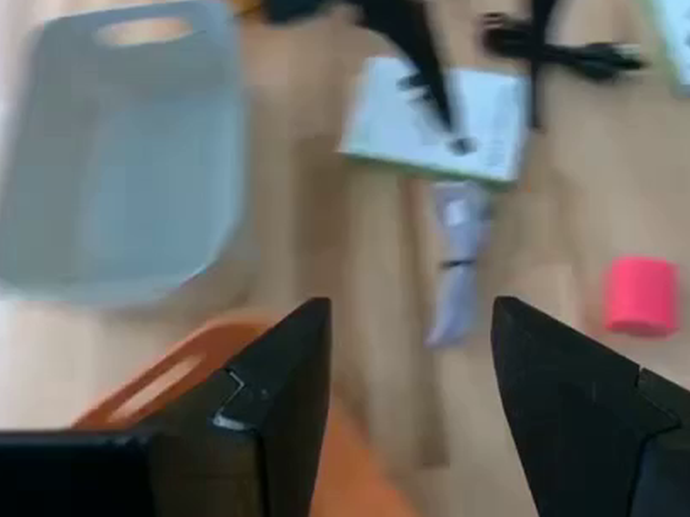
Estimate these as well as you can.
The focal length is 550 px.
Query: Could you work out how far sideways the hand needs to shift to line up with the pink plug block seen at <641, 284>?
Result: Right 0.141 m
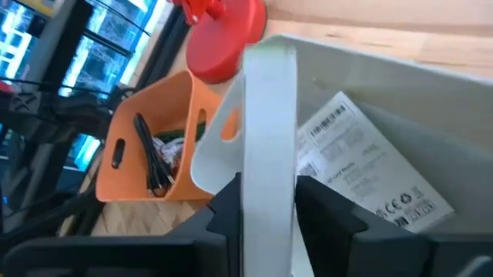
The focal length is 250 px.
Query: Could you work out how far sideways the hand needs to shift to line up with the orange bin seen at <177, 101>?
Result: Left 0.109 m
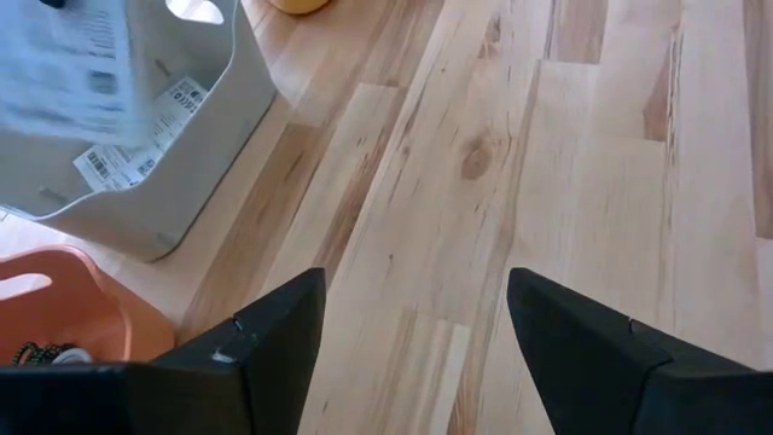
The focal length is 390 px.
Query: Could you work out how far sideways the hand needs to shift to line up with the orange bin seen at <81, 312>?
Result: Left 0.203 m
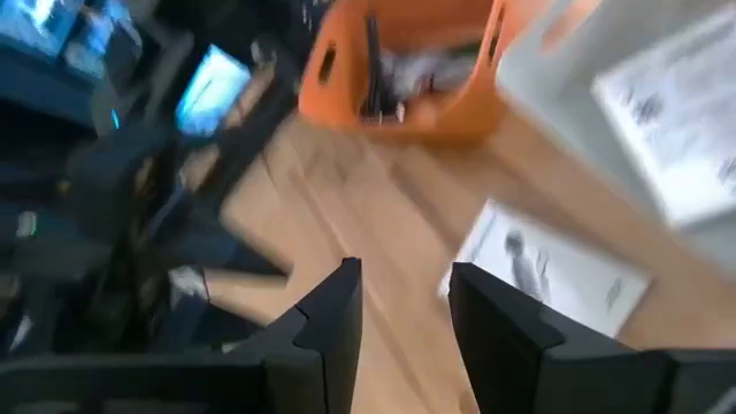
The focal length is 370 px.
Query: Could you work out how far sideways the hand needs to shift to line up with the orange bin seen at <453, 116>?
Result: Right 0.049 m
